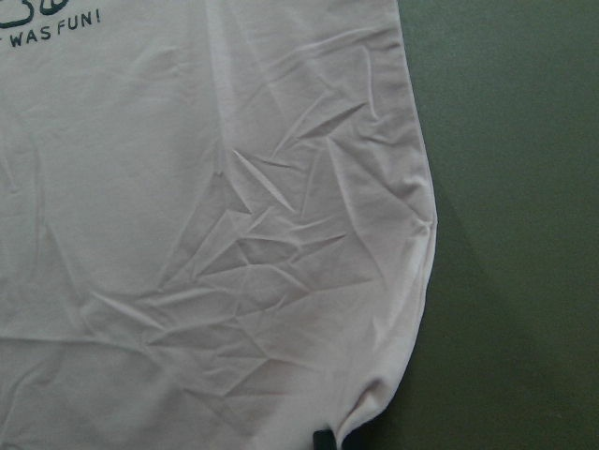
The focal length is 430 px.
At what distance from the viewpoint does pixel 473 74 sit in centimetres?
23.5

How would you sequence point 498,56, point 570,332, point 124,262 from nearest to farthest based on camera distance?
point 570,332
point 498,56
point 124,262

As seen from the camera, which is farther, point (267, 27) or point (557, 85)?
point (267, 27)

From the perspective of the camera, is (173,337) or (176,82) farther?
(176,82)

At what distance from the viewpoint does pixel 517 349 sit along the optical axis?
0.209m

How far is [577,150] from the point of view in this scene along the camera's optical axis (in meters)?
0.218

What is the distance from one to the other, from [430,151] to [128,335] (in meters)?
0.197

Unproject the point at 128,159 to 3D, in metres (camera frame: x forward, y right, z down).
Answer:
(0.264, -0.105, -0.039)

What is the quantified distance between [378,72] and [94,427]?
10.05 inches

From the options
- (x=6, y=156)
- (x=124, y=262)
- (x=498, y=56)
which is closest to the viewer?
(x=498, y=56)

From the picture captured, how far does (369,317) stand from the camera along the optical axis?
8.69 inches

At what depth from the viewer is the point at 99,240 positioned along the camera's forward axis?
0.259m

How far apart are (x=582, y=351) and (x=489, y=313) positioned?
0.044 m

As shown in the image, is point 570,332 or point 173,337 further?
point 173,337

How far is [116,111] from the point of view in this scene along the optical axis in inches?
10.67

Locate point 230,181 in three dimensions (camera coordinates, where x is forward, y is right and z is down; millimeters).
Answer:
(250, -40, -24)

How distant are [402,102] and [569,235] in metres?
0.108

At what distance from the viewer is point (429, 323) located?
0.715 feet

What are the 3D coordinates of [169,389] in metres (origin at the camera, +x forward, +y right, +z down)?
(0.237, -0.072, 0.091)

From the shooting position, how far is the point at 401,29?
0.247 meters

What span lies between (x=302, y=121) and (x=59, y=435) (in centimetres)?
22.5

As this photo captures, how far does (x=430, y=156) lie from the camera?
232 mm

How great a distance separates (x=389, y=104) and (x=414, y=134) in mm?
22
